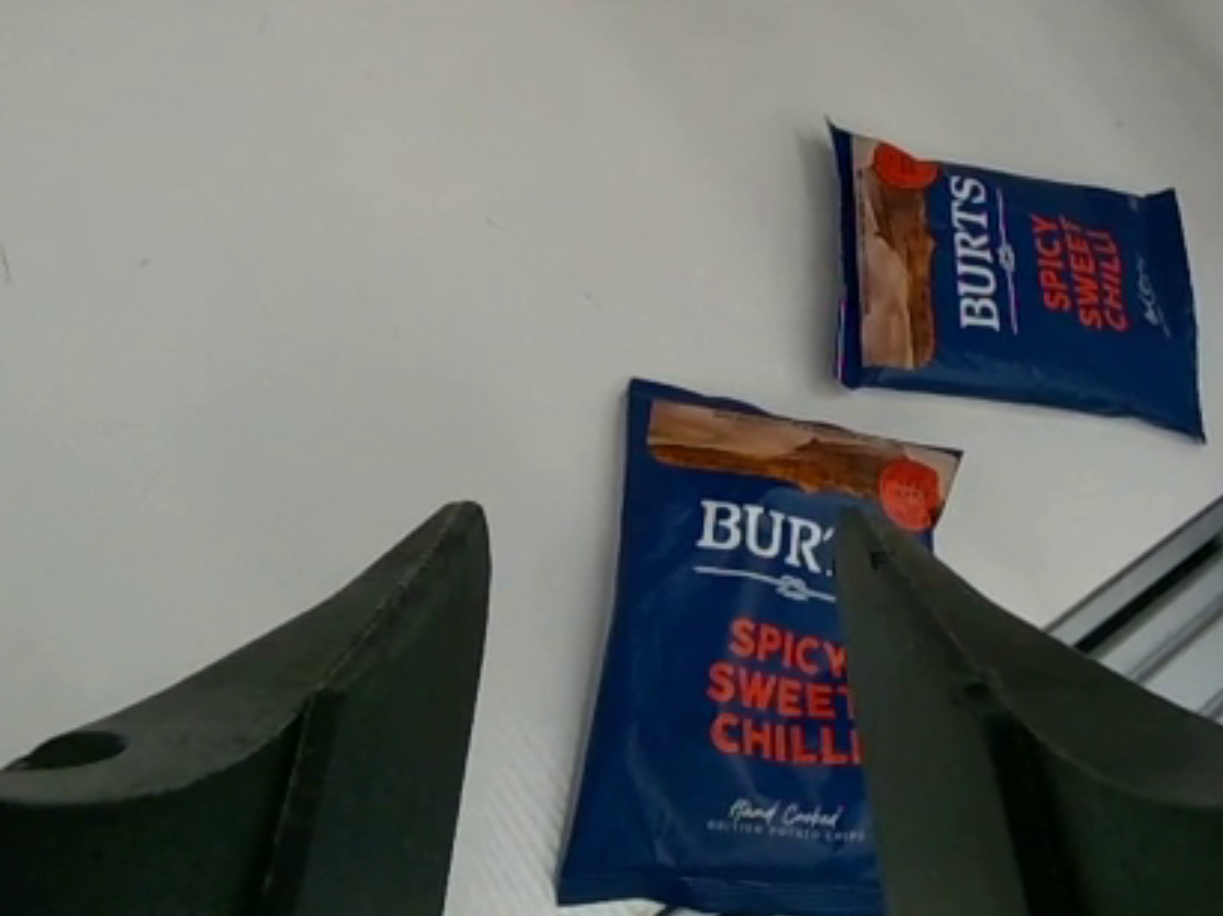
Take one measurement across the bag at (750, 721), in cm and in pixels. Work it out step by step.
True span ≈ 17.7 cm
Endpoints: (723, 910), (794, 423)
Apparent span = sqrt((794 - 723)^2 + (910 - 423)^2) = 492 px
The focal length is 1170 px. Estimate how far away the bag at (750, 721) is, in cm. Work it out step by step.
Distance from the camera = focal length * true span / apparent span = 1170 * 17.7 / 492 = 42.1 cm
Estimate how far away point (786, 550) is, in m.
0.43
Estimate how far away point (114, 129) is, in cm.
45.9
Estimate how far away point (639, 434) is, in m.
0.45
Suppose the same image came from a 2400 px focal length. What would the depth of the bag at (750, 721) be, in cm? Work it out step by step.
Distance from the camera = focal length * true span / apparent span = 2400 * 17.7 / 492 = 86.3 cm
